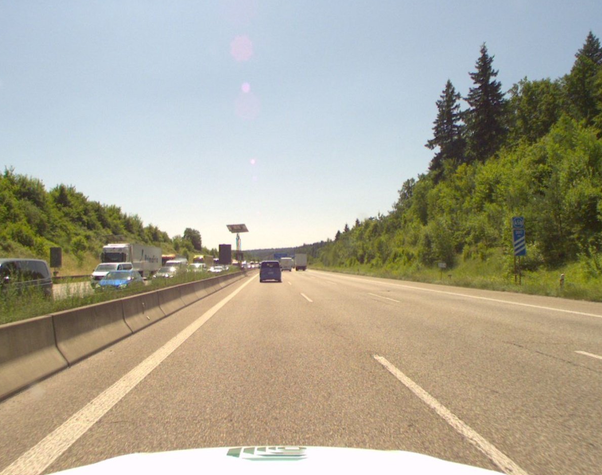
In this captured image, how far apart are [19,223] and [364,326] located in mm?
64572

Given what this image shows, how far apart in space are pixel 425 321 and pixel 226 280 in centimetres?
2526

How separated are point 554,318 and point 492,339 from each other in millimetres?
4524

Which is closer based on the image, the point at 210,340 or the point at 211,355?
the point at 211,355

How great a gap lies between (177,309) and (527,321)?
33.4ft

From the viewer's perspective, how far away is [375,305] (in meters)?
17.2

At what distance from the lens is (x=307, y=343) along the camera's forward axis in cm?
923

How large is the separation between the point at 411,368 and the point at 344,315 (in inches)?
285

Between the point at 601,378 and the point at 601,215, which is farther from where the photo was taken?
the point at 601,215

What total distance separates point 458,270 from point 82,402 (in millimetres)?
41568

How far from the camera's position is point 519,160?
168 ft

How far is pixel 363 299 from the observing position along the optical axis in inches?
806

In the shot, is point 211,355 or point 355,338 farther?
point 355,338

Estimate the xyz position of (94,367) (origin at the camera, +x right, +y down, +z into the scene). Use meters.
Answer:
(-3.11, 1.92, 6.99)

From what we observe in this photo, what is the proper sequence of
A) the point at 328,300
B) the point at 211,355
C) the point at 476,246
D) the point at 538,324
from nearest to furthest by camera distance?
the point at 211,355 < the point at 538,324 < the point at 328,300 < the point at 476,246

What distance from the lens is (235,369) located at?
6.90 m

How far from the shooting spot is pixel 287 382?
20.1ft

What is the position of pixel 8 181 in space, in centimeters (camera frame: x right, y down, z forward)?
(-4372, -822, 6979)

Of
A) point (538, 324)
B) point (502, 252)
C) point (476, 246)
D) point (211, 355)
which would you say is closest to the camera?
point (211, 355)

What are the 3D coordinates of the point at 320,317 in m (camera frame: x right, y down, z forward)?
(0.47, 2.21, 13.61)

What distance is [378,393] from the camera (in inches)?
220

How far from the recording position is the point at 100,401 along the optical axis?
5153 mm

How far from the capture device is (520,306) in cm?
1676
